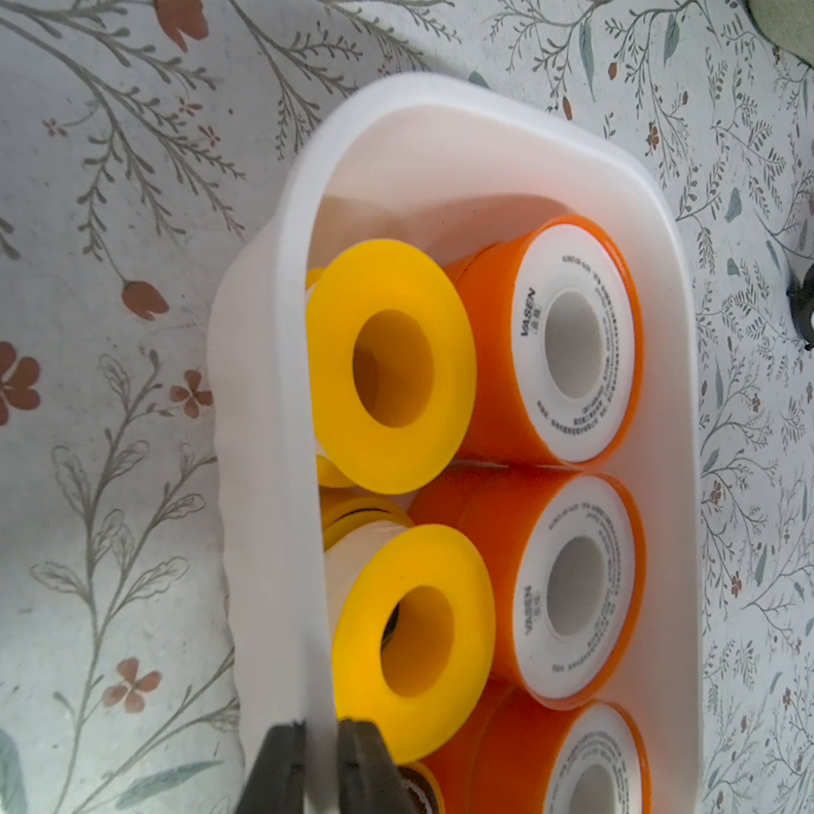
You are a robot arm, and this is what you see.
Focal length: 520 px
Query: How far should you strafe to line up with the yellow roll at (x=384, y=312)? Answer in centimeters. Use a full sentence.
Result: In the left-right direction, the yellow roll at (x=384, y=312) is displaced from the claw by 1.2 cm right.
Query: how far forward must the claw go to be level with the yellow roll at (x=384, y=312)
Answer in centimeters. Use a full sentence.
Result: In the pointing direction, the distance still to close between the jaws and the yellow roll at (x=384, y=312) is 6.6 cm.
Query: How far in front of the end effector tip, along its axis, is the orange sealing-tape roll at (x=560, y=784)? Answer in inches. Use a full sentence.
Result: The forward distance from the fingertips along the gripper's axis to the orange sealing-tape roll at (x=560, y=784) is 1.4 in.
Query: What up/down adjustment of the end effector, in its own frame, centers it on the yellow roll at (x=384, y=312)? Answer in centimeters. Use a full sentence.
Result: The TCP, moving up or down in the gripper frame to center on the yellow roll at (x=384, y=312), needs to go 6.0 cm up.
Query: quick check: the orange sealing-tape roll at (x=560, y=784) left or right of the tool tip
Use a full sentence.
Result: Horizontally, the orange sealing-tape roll at (x=560, y=784) is offset from the gripper to the right.
